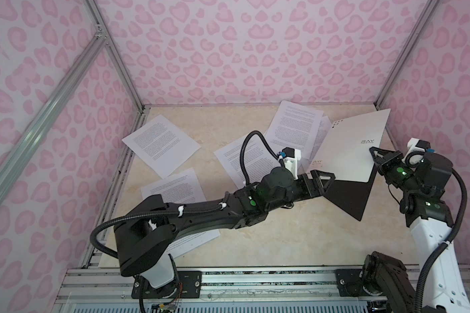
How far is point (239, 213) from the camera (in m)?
0.549
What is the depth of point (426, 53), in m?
0.951
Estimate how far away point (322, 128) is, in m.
1.144
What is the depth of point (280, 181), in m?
0.567
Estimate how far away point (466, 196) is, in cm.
58.2
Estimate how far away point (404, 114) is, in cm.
109.3
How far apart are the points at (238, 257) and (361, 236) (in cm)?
42.0
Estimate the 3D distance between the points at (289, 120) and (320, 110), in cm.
17.7
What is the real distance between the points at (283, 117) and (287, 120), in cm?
2.3
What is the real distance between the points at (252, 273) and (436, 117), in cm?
85.1
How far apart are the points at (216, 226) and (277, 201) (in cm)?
16.3
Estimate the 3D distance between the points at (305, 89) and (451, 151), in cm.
60.9
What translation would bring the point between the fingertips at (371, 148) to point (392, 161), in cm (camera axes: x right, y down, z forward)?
0.7, 2.7, -10.1
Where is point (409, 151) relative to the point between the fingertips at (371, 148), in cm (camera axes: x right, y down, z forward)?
5.9, 0.1, -9.2
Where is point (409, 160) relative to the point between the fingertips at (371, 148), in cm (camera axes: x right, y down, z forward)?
4.1, 2.1, -11.8
